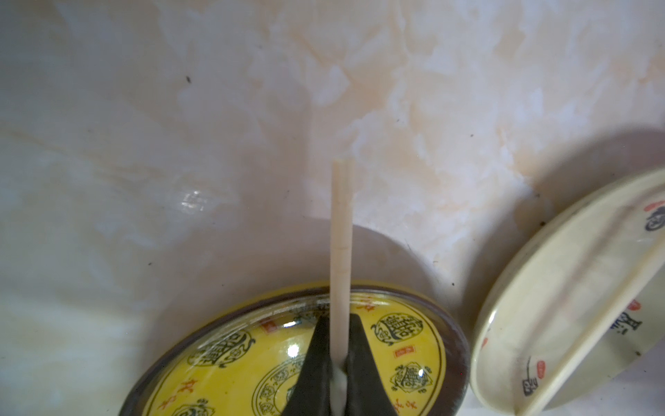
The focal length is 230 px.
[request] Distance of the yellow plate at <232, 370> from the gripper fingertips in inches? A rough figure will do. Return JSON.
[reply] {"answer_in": 2}
